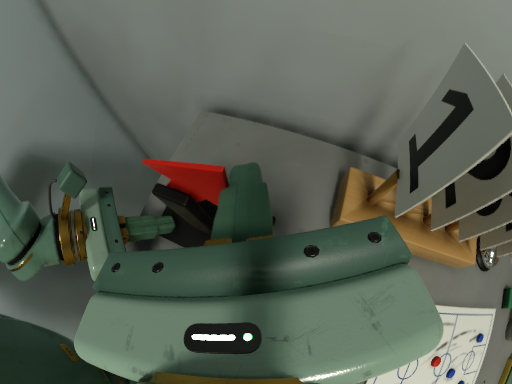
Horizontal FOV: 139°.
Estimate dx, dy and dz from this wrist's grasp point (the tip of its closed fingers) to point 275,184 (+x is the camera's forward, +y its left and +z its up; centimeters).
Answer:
(18.1, -3.7, 0.0)

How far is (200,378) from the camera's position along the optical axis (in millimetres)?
29

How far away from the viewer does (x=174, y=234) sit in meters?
0.295

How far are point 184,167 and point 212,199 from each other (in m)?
0.048

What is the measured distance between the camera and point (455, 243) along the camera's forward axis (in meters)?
0.223

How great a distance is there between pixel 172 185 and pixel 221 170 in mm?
85

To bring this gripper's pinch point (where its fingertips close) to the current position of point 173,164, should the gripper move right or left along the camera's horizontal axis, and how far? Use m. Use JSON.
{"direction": "left", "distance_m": 0.047}

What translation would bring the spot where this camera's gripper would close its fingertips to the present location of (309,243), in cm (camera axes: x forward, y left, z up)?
(-9.1, -2.3, -2.7)

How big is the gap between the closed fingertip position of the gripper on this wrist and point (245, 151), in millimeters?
217

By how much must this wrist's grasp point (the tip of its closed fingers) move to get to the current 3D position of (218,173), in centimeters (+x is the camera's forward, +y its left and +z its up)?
(-4.1, 1.4, -0.2)

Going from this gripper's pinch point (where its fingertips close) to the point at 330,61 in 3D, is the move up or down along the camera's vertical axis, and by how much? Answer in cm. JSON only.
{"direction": "up", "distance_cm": 16.4}

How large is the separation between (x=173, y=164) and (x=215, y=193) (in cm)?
3.6

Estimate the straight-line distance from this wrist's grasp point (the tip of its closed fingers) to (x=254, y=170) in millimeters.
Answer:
19

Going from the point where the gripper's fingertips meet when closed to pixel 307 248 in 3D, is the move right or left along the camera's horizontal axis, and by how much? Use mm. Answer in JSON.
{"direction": "right", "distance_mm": 21}

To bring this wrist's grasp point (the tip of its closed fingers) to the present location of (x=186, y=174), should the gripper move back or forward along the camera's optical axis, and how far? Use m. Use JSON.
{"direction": "back", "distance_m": 0.020}

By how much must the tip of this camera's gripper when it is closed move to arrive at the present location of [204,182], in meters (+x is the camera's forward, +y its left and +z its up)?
(-0.018, 0.027, -0.006)

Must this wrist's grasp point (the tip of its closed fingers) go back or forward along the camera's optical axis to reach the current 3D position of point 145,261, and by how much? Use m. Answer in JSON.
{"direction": "back", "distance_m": 0.086}

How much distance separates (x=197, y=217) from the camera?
0.197 metres

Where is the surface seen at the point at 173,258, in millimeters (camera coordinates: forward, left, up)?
(66, 28, -23)

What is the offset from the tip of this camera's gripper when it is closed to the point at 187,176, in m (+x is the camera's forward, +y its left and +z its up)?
(-0.017, 0.040, -0.001)
